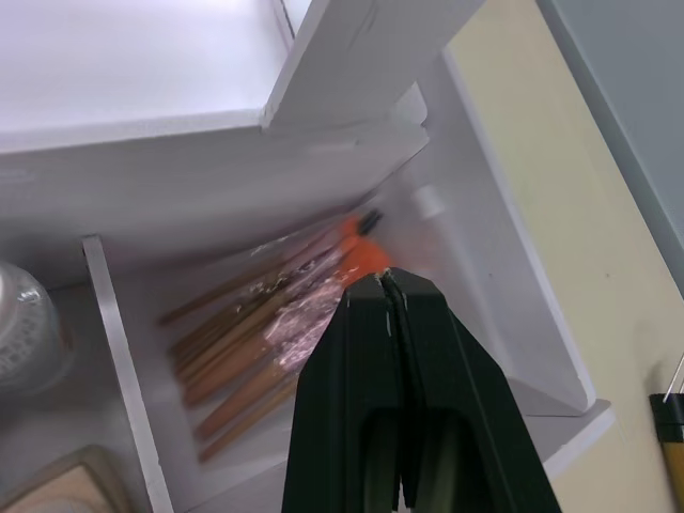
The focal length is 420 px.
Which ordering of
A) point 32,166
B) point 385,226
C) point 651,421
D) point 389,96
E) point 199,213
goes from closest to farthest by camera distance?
point 32,166 < point 389,96 < point 199,213 < point 385,226 < point 651,421

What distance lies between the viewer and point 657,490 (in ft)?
1.067

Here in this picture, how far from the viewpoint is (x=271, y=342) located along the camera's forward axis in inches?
7.56

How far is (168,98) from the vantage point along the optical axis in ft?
0.368

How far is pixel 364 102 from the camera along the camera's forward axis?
12.3 centimetres

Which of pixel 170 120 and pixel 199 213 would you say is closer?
pixel 170 120

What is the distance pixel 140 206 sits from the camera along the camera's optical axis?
0.131 meters

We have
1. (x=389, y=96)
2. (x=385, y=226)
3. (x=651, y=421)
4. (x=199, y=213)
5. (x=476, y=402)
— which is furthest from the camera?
(x=651, y=421)

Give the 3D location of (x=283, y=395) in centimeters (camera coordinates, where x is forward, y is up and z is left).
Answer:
(19.0, -6.5, 2.7)

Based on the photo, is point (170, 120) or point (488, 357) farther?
point (170, 120)

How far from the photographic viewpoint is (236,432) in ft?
0.601

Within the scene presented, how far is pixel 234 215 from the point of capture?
0.539ft

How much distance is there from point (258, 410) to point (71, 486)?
81 mm

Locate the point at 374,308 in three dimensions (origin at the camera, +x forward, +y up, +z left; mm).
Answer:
(74, -10, -6)

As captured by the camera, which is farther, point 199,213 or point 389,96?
point 199,213

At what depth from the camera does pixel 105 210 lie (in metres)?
0.125

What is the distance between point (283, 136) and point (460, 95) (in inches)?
2.89

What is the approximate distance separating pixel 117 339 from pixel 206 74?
0.280ft

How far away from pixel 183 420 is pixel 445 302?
0.494ft

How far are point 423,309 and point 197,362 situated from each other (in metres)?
0.143

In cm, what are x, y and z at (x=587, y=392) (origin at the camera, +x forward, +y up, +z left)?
(13.7, -4.7, -8.1)

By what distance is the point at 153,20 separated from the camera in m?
0.121

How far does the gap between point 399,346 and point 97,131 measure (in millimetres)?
87
